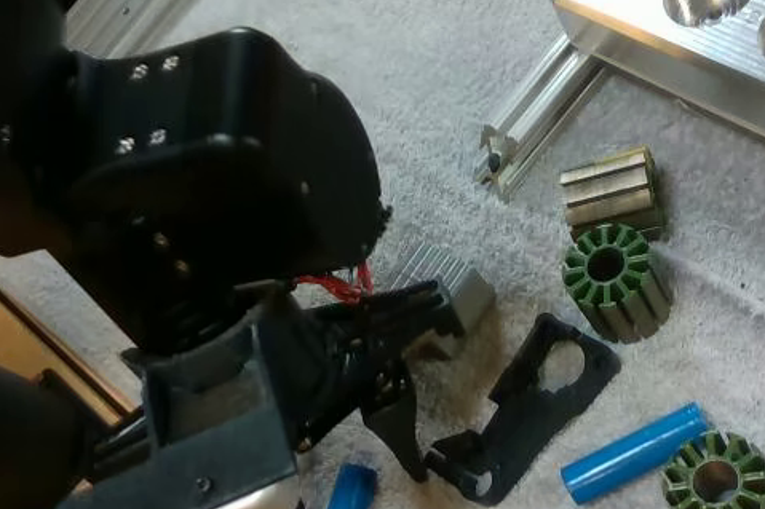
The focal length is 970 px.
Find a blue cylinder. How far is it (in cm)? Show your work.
Location: (644, 450)
Edges: (567, 489), (705, 419)
Size in pixels = sqrt((705 - 567)**2 + (489 - 419)**2) = 155 px
Real size ~ 6.3 cm
Depth = focal length * real size / size in pixels = 970 * 6.3 / 155 = 39.4 cm
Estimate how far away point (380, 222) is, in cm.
32.8
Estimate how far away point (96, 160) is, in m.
0.273
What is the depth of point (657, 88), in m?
0.483
